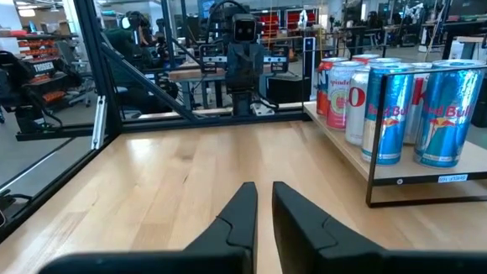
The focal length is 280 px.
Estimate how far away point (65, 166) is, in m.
0.577
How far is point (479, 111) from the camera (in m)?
2.711
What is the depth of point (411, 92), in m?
0.351
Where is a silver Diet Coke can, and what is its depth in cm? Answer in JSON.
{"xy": [355, 108], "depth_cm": 41.7}
